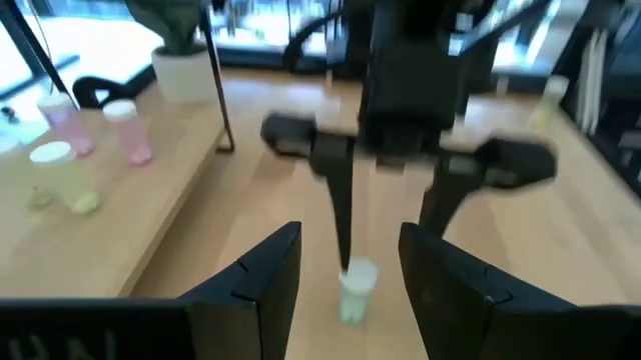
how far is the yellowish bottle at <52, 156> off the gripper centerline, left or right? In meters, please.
Roughly 0.216 m left.
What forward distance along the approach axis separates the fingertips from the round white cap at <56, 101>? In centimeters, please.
I'd say 21.6 cm.
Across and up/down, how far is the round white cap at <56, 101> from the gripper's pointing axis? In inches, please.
The gripper should go 10.4 in left and 1.0 in up.
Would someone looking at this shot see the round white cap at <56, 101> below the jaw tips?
No.
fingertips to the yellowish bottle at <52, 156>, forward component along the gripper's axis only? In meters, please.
Approx. 0.137 m.
